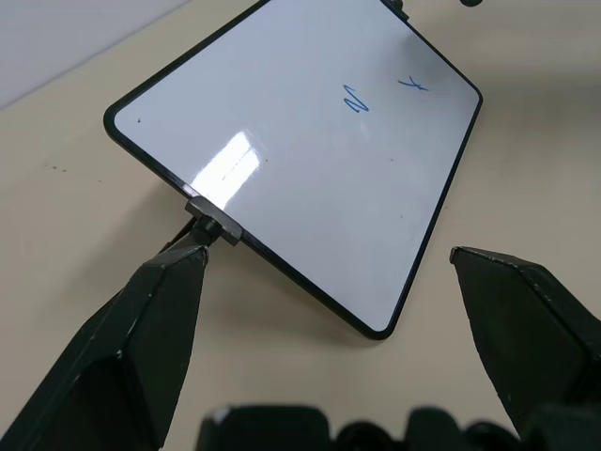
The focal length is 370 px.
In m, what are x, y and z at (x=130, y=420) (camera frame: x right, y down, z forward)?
(-0.030, 0.034, 0.064)

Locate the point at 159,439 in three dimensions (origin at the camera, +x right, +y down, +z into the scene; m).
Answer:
(-0.027, 0.039, 0.068)

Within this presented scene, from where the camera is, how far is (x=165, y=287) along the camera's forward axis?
0.073 m

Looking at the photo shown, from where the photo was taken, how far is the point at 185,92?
202mm

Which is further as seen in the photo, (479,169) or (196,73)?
(479,169)

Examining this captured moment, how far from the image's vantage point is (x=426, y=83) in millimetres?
324

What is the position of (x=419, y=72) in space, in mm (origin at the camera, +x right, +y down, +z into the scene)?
(106, -140, 325)

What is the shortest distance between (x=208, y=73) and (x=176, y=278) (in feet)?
0.565

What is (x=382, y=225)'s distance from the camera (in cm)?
23.8

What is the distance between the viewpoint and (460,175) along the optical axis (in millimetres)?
295

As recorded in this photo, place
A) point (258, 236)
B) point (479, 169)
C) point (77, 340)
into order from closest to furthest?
point (77, 340) → point (258, 236) → point (479, 169)

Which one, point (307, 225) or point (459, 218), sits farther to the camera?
point (459, 218)

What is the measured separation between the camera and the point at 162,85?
0.196 meters

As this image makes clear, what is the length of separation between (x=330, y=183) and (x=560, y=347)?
0.177m

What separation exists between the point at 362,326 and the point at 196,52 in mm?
187

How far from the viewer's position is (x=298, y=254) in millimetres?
203

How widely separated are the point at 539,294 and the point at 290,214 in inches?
5.97

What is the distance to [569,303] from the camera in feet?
0.218

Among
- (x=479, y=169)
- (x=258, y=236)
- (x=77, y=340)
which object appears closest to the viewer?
(x=77, y=340)

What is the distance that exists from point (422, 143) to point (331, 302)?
16.0 centimetres

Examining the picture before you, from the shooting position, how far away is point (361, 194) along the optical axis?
24.0cm

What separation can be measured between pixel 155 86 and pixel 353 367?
0.188m

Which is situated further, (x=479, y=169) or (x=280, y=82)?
(x=479, y=169)
